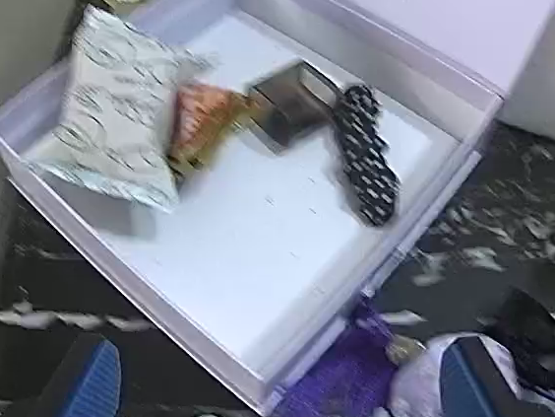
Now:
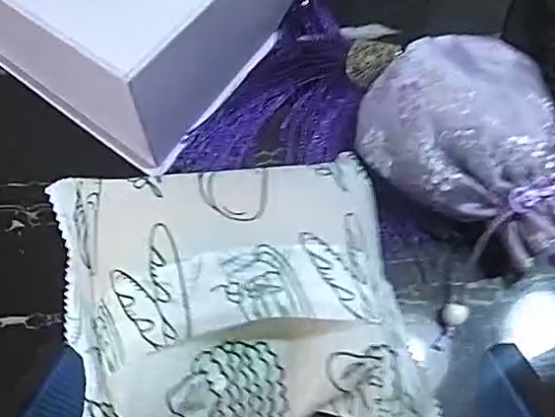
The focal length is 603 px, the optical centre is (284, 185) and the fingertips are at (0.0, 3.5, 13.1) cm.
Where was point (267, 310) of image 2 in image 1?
out of view
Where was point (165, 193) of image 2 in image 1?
out of view
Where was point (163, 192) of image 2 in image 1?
out of view
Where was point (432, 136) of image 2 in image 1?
[437, 409]
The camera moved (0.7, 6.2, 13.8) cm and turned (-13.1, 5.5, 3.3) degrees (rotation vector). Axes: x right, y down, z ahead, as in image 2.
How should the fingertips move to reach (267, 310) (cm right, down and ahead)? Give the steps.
Same point in image 1: out of view, so can't triangulate
Depth: about 16.8 cm
Right of the camera = (x - centre x) * depth / focal length = (267 - 284) * 16.8 / 603 = -0.5 cm
Down from the camera = (y - centre y) * depth / focal length = (310 - 185) * 16.8 / 603 = 3.5 cm
Offset = (right, down, depth) - fingertips = (-0.5, 3.5, 16.8) - (0.0, 3.5, 13.1) = (-0.5, 0.0, 3.7) cm
If I closed now, would that point be between the fingertips? no
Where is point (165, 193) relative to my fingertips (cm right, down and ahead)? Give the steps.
Same point in image 1: out of view, so can't triangulate
Depth: about 19.2 cm
Right of the camera = (x - centre x) * depth / focal length = (165 - 284) * 19.2 / 603 = -3.8 cm
Down from the camera = (y - centre y) * depth / focal length = (193 - 185) * 19.2 / 603 = 0.3 cm
Offset = (right, down, depth) - fingertips = (-3.8, 0.3, 19.2) - (0.0, 3.5, 13.1) = (-3.8, -3.2, 6.1) cm
If I closed now, would that point be between the fingertips? no
